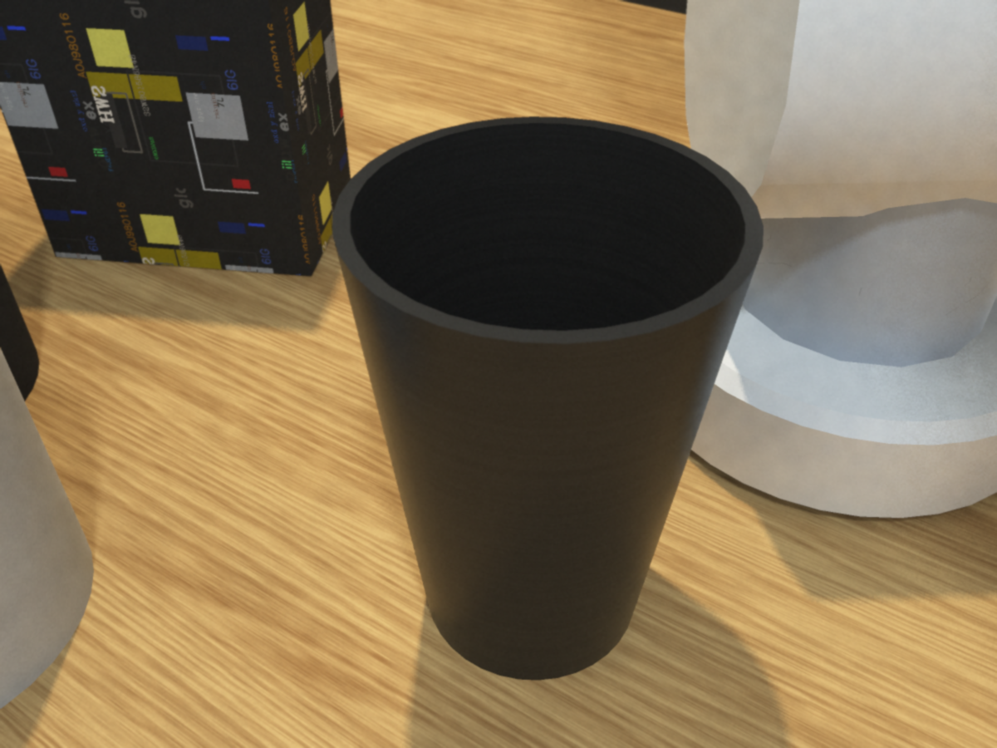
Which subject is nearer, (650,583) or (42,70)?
(650,583)

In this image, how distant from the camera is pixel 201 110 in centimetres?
29.4

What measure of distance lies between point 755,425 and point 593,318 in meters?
0.060

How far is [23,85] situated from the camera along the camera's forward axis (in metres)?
0.296

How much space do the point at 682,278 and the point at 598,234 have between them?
0.022m

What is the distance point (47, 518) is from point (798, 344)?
0.190 meters

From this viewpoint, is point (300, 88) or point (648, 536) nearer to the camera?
point (648, 536)

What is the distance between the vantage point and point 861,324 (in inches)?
9.22

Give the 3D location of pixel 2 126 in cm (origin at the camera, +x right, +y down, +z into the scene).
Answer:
(-22.8, -11.3, 42.3)

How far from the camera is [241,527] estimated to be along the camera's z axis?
0.244 metres

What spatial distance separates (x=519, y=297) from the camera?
20.8cm

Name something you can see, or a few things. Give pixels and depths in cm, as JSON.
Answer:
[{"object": "cup", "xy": [542, 416], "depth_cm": 14.4}]

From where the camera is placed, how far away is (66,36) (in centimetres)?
28.3

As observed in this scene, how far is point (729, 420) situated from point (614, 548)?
0.261 ft

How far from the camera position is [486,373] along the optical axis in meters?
0.139

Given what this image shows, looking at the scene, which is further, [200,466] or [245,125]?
[245,125]

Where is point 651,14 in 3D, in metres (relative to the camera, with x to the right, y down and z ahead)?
(0.089, -0.208, 0.534)

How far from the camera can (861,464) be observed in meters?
0.231
